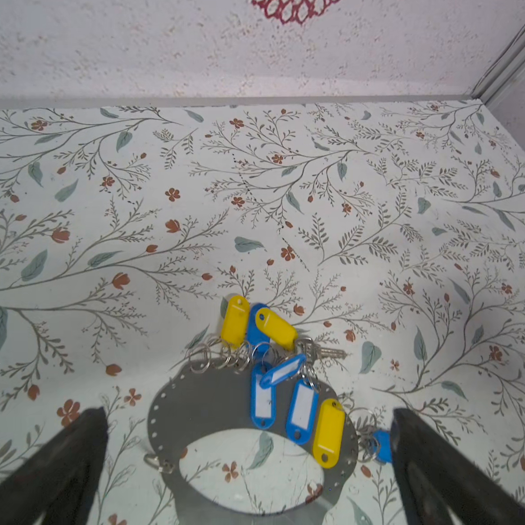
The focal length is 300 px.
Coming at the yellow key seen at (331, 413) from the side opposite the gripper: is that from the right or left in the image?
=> right
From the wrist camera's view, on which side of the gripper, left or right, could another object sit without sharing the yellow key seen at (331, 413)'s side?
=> left
